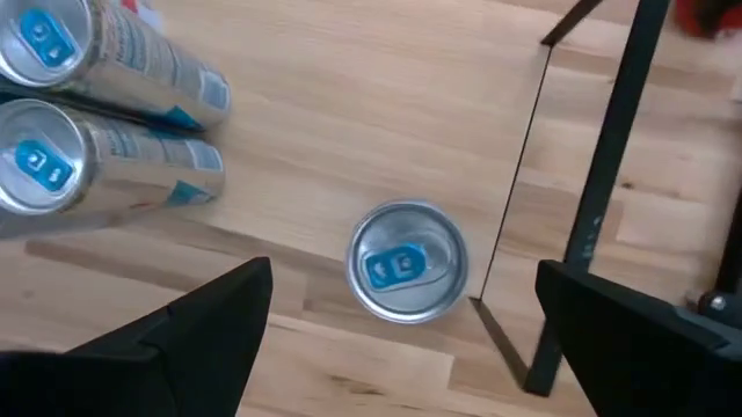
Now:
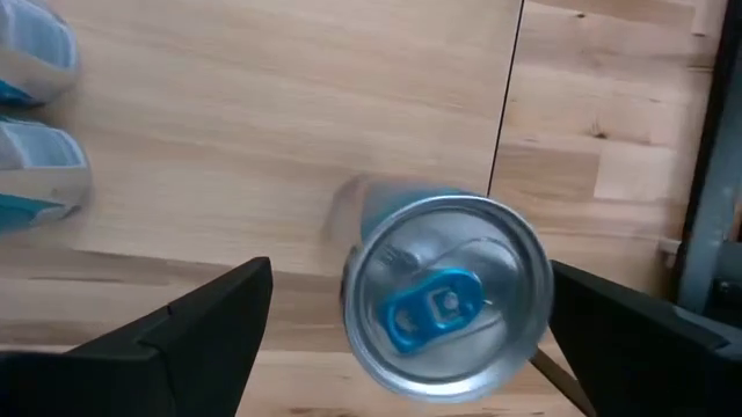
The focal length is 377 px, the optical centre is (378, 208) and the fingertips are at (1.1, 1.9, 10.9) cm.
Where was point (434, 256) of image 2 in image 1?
[403, 232]
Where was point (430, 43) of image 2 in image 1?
[464, 102]
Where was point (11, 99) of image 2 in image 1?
[191, 127]
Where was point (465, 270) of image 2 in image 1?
[417, 246]
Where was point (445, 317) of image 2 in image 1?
[403, 272]
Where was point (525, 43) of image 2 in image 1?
[556, 103]
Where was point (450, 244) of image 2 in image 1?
[413, 227]
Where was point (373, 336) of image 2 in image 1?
[363, 278]
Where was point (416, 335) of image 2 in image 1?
[385, 279]
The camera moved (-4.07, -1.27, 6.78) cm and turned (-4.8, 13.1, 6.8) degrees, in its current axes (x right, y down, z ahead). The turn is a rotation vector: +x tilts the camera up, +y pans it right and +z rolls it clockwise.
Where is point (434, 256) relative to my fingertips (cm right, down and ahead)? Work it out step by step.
Match in image 1: (403, 232)
Lens distortion: small
With the camera's turn undone = (403, 232) rotated by (4.8, -13.1, -6.8) degrees = (317, 202)
Shift in x = 317 - 434 = -117 px
Pixels from centre = 317 - 378 = -61 px
Depth = (focal length × move right - pixels from centre × move ahead) / shift = (377 × (-4.07) - (-61) × 6.78) / (-117) = (-1534.39 - (-413.58)) / (-117) = -1120.81 / (-117) = 9.6 cm
Right of the camera = (x - centre x) × depth / focal length = (434 - 378) × 9.6 / 377 = 1.4 cm
Down from the camera = (y - centre y) × depth / focal length = (256 - 208) × 9.6 / 377 = 1.2 cm
Offset = (right, down, depth) - fingertips = (1.4, 1.2, 9.6) - (1.1, 1.9, 10.9) = (0.3, -0.7, -1.3) cm
Between the fingers? maybe
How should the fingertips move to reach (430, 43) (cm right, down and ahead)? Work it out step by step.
Match in image 1: (464, 102)
Lens distortion: small
With the camera's turn undone = (464, 102) rotated by (4.8, -13.1, -6.8) degrees = (363, 65)
Shift in x = 363 - 430 = -67 px
Pixels from centre = 363 - 378 = -15 px
Depth = (focal length × move right - pixels from centre × move ahead) / shift = (377 × (-4.07) - (-15) × 6.78) / (-67) = (-1534.39 - (-101.7)) / (-67) = -1432.69 / (-67) = 21.4 cm
Right of the camera = (x - centre x) × depth / focal length = (430 - 378) × 21.4 / 377 = 3.0 cm
Down from the camera = (y - centre y) × depth / focal length = (43 - 208) × 21.4 / 377 = -9.4 cm
Offset = (right, down, depth) - fingertips = (3.0, -9.4, 21.4) - (1.1, 1.9, 10.9) = (1.9, -11.3, 10.5) cm
Between the fingers? no
